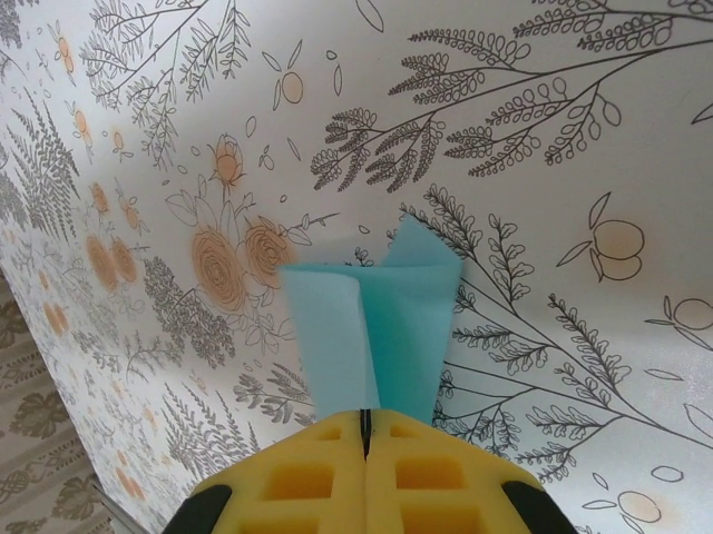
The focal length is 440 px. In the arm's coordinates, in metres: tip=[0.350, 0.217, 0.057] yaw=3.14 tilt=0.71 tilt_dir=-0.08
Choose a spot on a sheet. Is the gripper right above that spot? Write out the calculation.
Sheet: at (379, 323)
Going straight down, the gripper lands at: (464, 343)
Gap right in the picture: about -0.029 m
Gap up in the picture: about -0.001 m
Picture right, in the arm's axes = (cos(yaw), sin(yaw)) = (cos(3.14), sin(3.14)) = (-1.000, 0.002)
Picture up, in the arm's axes = (-sin(yaw), cos(yaw)) = (-0.002, -1.000)
Move = gap right * picture right + gap up * picture up = -0.029 * (-1.000, 0.002) + (-0.001) * (-0.002, -1.000) = (0.029, 0.001) m
New position = tip + move = (0.350, 0.217) + (0.029, 0.001) = (0.379, 0.218) m
Distance to move = sqrt(0.029^2 + 0.001^2) = 0.029 m
Lined up (within 0.02 m)? 0.029 >= 0.02, so no
